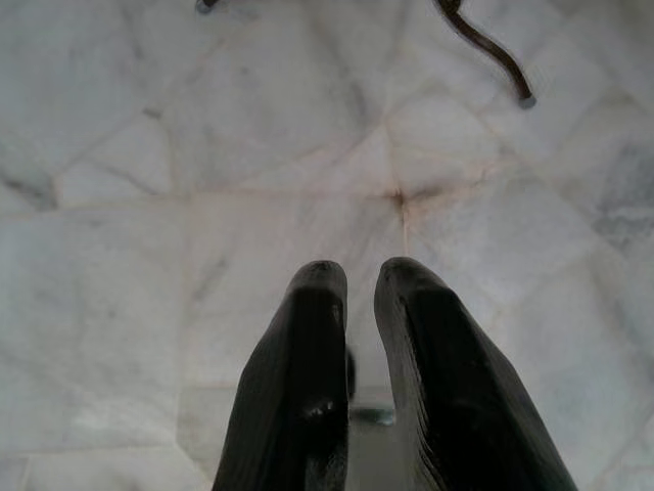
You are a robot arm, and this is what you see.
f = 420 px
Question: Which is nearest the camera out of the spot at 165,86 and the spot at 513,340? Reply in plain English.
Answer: Of the spot at 165,86 and the spot at 513,340, nearest the camera position is the spot at 513,340.

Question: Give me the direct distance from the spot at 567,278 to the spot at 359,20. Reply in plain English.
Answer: distance from the spot at 567,278 to the spot at 359,20 is roughly 0.629 m

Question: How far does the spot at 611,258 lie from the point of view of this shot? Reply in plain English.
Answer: Along the camera's viewing axis, the spot at 611,258 is 0.730 m out.

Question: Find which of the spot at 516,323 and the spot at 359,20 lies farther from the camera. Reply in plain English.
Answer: As for the spot at 516,323 and the spot at 359,20, the farther away is the spot at 359,20.

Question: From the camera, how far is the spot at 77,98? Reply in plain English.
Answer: The spot at 77,98 sits 0.806 m from the camera.

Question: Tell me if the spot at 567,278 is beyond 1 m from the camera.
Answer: nope

